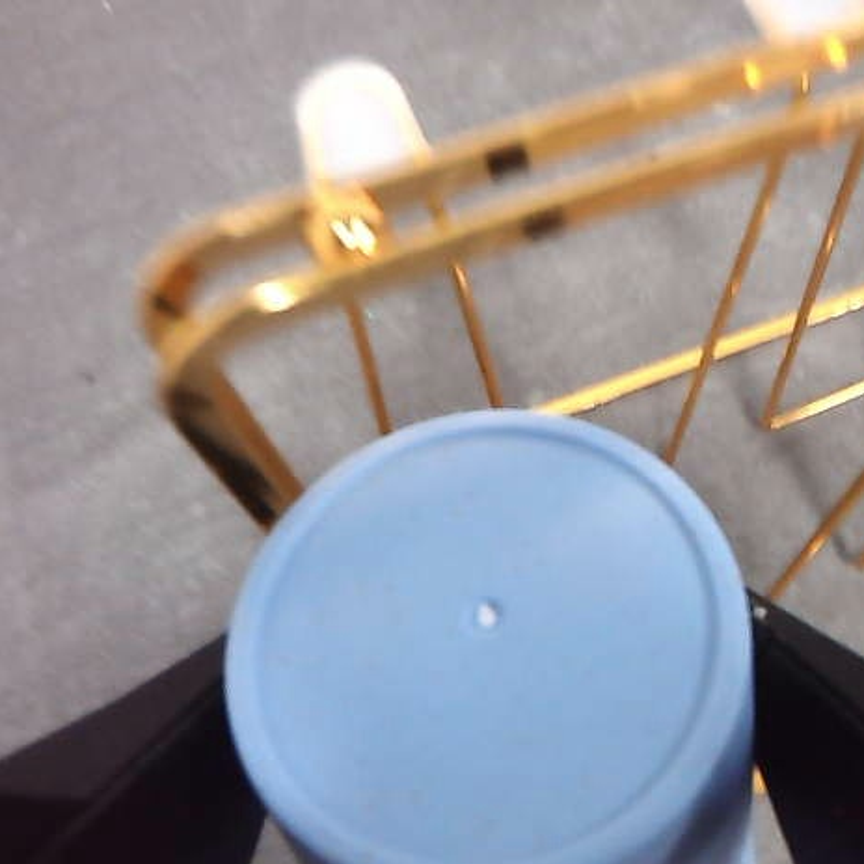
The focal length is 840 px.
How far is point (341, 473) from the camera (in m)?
0.101
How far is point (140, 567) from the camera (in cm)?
26.7
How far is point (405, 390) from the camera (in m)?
0.293
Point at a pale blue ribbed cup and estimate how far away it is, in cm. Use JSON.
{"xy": [488, 656], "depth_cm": 8.6}
